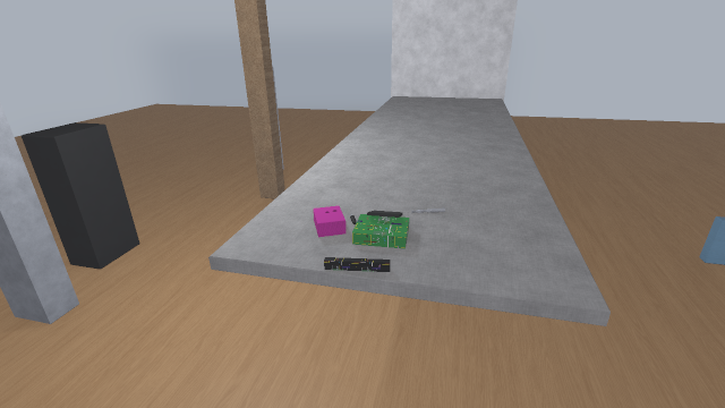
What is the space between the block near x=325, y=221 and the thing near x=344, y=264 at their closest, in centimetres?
10.6 cm
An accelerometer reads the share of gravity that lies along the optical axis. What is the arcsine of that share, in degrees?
24°
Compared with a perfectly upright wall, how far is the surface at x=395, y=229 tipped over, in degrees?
90°
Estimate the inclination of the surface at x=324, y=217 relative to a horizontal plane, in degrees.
1°
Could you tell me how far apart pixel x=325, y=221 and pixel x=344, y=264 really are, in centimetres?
13.4 cm
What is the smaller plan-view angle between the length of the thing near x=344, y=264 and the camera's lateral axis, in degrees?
5°
